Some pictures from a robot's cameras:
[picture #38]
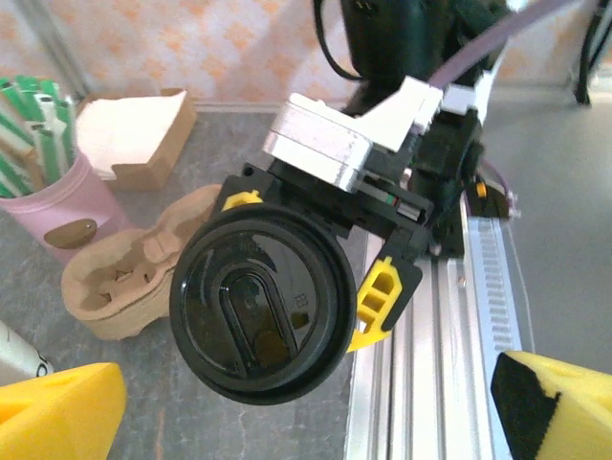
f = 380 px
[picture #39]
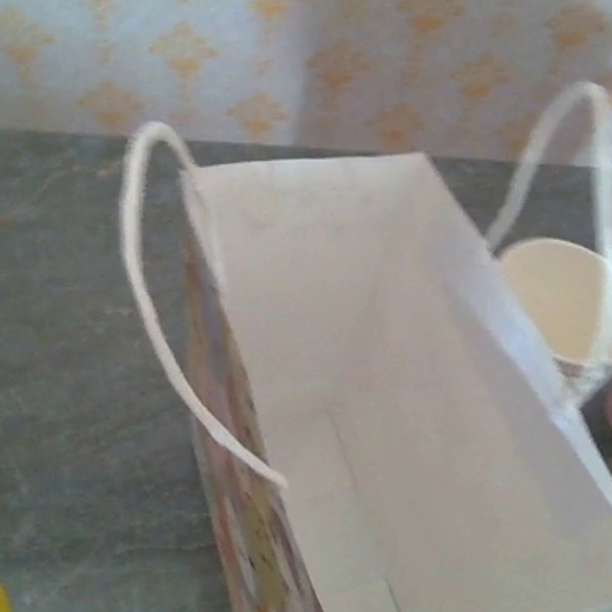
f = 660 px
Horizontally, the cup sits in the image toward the right.
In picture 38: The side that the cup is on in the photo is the left.
